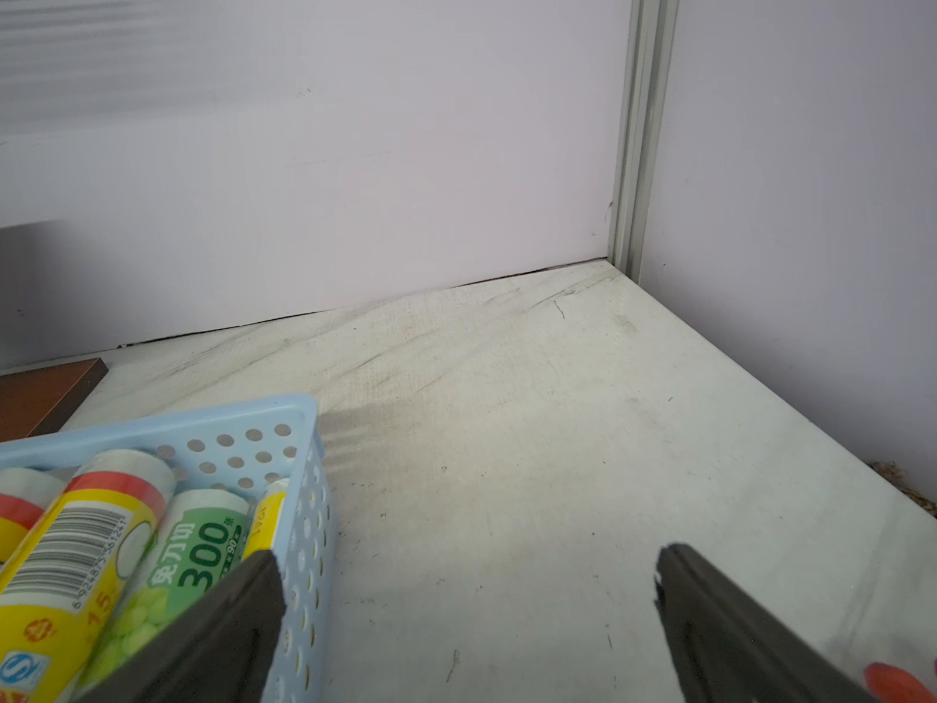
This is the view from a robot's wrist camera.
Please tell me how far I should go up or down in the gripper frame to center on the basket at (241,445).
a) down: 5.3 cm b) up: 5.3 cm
a) down: 5.3 cm
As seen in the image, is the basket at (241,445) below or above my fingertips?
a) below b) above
b) above
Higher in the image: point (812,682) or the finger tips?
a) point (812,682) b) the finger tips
b) the finger tips
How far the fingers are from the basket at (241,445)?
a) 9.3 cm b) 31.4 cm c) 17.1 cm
c) 17.1 cm
